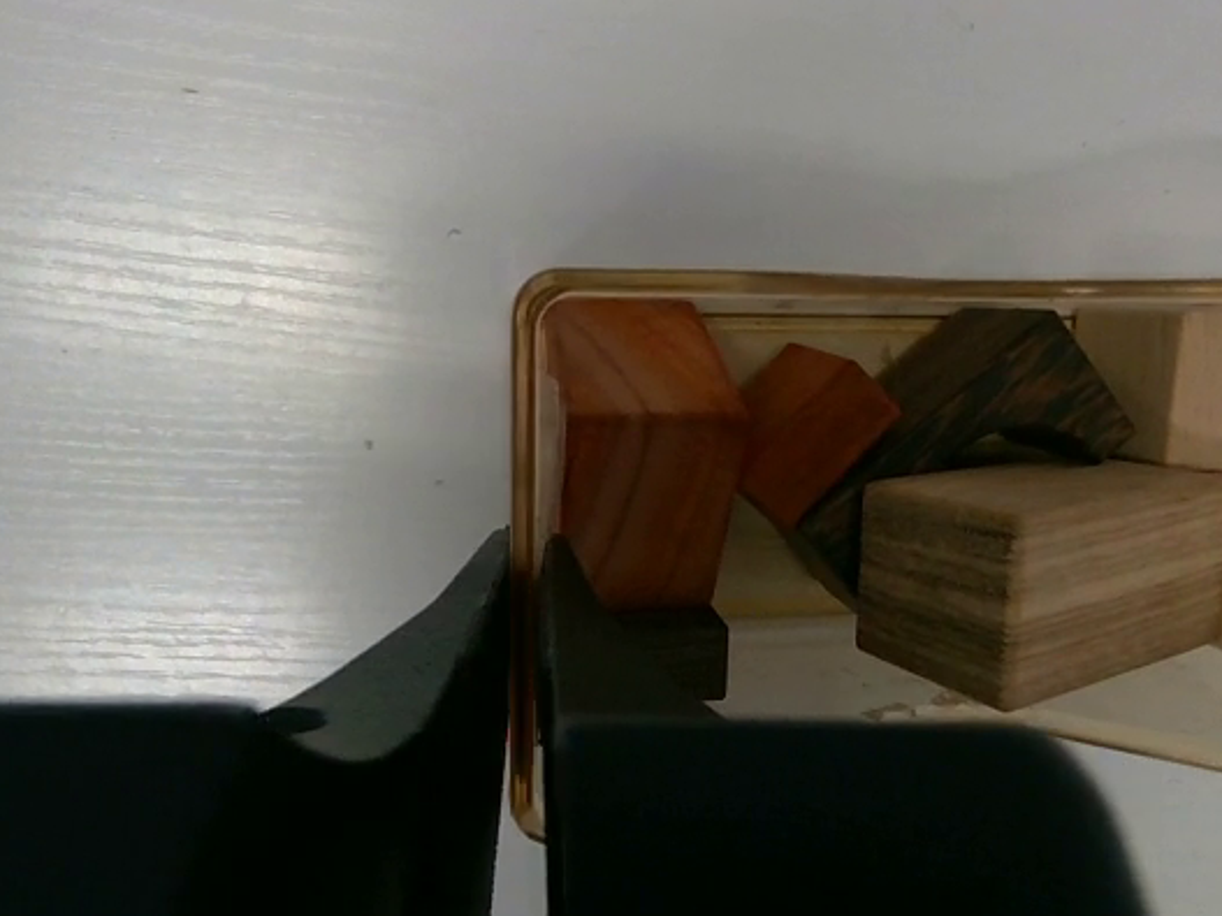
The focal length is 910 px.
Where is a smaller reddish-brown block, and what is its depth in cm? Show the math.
Position in the image: (822, 409)
Edges: (752, 382), (846, 472)
Apparent size = sqrt((846 - 752)^2 + (472 - 382)^2) = 130 px
Actual size: about 2.4 cm
Distance from the camera = focal length * actual size / apparent size = 910 * 2.4 / 130 = 16.8 cm
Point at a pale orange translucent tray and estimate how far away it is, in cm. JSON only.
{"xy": [794, 650], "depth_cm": 18.4}
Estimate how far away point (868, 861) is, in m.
0.030
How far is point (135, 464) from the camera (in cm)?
17.4
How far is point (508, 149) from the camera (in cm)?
17.2
